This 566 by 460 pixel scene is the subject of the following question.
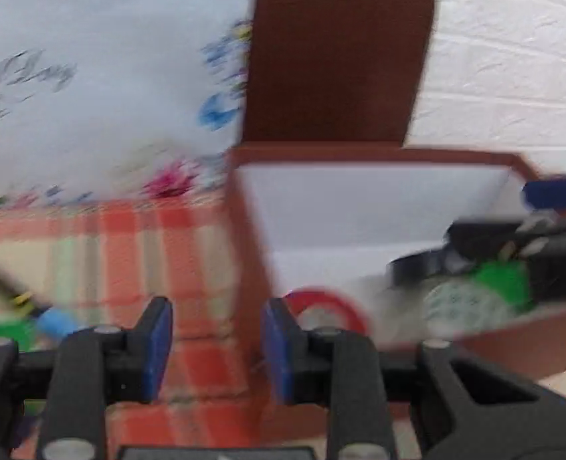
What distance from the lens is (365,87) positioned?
48.8 centimetres

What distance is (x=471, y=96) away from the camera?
58.5cm

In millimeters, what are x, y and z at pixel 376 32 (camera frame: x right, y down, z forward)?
(96, -190, 457)

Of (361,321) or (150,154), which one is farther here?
(150,154)

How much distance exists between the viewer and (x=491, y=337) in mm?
257

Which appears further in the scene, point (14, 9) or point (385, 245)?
point (385, 245)

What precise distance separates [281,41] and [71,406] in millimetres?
407

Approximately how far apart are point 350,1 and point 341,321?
286 millimetres

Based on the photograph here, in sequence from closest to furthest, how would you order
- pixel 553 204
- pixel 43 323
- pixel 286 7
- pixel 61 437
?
1. pixel 61 437
2. pixel 553 204
3. pixel 43 323
4. pixel 286 7

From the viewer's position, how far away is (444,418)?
0.251 ft

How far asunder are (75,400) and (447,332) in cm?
30.0

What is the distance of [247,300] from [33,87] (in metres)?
0.247

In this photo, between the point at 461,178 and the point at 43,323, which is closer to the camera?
the point at 43,323

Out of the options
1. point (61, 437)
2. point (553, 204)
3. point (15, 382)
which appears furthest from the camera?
point (553, 204)

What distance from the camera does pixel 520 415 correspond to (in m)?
0.070

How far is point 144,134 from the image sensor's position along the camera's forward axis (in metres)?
0.426

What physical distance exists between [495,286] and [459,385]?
1.188 ft

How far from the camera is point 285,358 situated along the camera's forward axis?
10.6cm

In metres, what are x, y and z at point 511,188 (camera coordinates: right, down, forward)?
(0.218, -0.036, 0.438)

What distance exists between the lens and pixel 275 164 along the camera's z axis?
0.362 meters

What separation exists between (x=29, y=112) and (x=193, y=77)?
5.68 inches

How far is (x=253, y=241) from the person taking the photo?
284 millimetres

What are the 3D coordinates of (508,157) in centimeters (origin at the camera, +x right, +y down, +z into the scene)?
(21.1, -6.3, 42.6)
